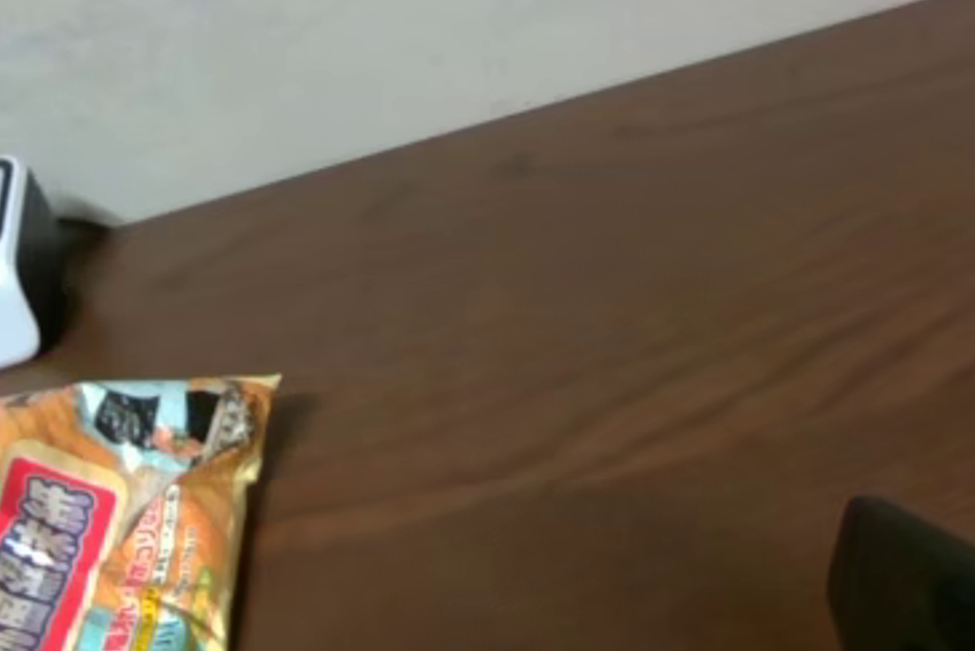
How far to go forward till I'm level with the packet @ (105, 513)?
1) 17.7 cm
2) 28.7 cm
1

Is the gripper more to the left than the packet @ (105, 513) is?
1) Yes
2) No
2

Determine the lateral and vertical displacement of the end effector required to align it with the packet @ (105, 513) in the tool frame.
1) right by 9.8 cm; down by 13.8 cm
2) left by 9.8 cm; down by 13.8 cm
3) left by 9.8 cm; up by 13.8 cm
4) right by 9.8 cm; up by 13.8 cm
2

